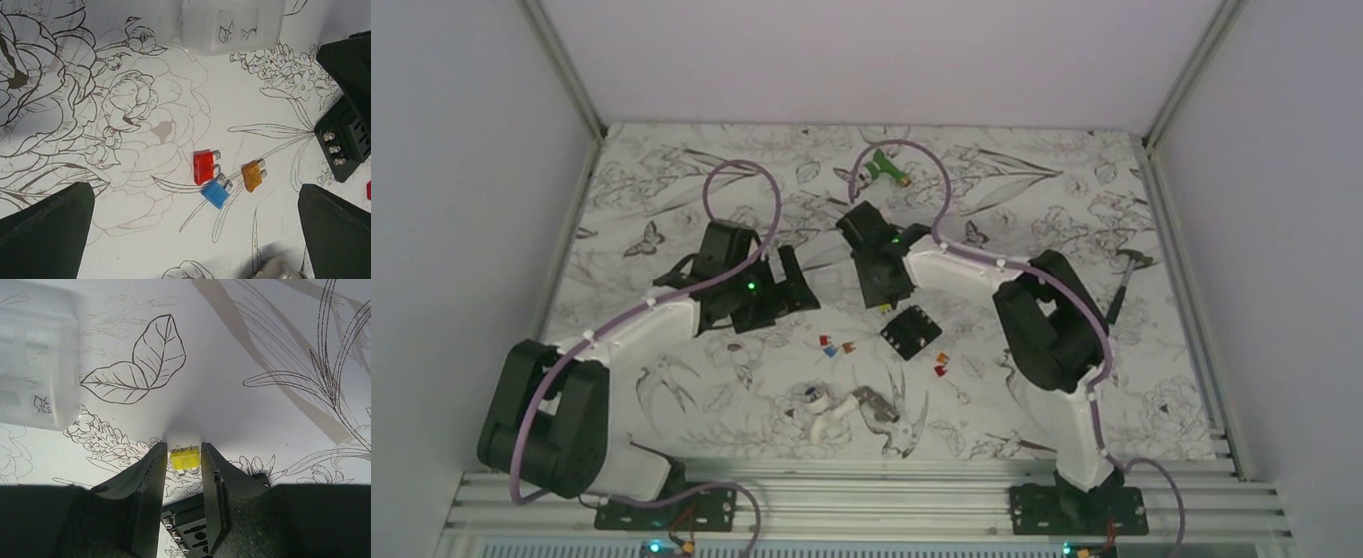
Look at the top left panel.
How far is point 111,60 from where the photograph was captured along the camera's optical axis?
0.581 feet

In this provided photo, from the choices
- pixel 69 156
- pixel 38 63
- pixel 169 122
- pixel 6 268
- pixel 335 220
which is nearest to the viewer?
pixel 6 268

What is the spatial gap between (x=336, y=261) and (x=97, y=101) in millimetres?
127

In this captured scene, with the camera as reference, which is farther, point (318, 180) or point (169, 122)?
point (318, 180)

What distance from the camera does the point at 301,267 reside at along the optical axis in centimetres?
32.3

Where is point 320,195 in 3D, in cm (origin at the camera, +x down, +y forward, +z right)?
(1.9, 12.3, 4.6)

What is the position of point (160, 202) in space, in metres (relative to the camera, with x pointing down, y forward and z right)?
(0.038, 0.220, -0.015)

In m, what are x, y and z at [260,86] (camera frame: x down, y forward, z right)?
(-0.034, 0.229, 0.048)

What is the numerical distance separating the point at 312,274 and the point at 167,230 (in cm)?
18.6

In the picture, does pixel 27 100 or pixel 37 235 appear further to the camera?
pixel 27 100

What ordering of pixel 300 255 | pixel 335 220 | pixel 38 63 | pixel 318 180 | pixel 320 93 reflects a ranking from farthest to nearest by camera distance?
pixel 300 255 > pixel 318 180 > pixel 320 93 > pixel 38 63 > pixel 335 220

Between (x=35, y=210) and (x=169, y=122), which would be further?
(x=169, y=122)

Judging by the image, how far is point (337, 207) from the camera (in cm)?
10.9

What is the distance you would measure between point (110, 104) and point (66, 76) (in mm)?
25

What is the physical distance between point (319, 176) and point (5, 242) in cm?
25.5

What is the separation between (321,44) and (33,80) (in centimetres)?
18.2

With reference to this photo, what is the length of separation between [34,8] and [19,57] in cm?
2.1

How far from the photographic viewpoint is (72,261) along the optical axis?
0.128 meters

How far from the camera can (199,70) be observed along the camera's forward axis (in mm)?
203

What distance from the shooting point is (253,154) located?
24.5 centimetres

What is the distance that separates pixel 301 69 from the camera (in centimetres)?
24.2

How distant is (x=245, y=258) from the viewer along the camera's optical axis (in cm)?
27.9

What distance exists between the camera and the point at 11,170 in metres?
0.171
